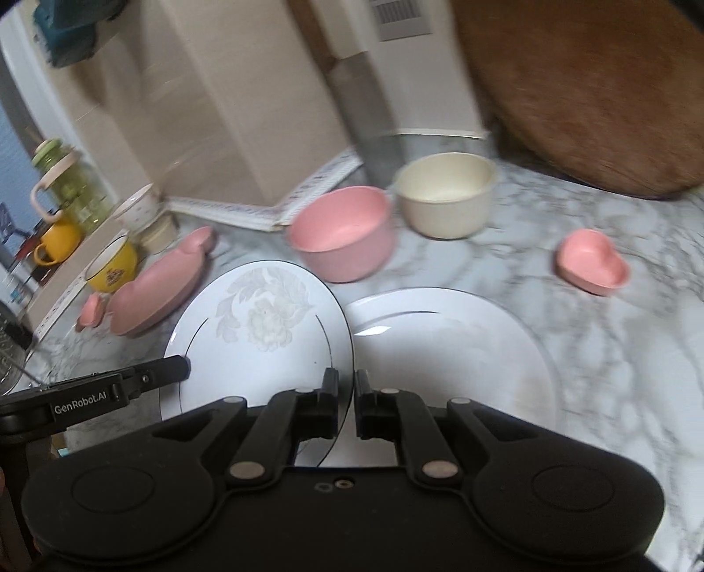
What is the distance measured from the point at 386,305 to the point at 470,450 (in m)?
0.199

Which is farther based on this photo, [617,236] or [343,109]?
[343,109]

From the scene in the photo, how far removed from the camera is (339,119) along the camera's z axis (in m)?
0.381

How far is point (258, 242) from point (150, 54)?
0.291 m

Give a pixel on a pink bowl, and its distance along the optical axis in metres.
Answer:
(341,232), 0.388 metres

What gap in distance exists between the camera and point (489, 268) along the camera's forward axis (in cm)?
29.1

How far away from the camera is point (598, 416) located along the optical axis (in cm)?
16.8

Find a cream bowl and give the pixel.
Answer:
(445, 193)

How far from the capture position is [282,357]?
0.619 feet

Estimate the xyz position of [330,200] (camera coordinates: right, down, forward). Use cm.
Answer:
(-1.7, -11.4, 37.0)

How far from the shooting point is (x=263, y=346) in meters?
0.197

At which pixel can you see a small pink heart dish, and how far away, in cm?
(591, 261), 24.5 cm

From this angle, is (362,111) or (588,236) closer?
(588,236)

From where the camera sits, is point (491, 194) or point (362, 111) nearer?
point (491, 194)

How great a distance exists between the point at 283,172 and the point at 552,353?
1.067 ft

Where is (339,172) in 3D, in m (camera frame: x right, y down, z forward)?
(-0.007, -0.163, 0.400)

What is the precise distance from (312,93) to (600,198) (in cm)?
37.5

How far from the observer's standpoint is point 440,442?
0.067 metres

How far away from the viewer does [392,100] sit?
1.347ft

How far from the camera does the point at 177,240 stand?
0.613 m
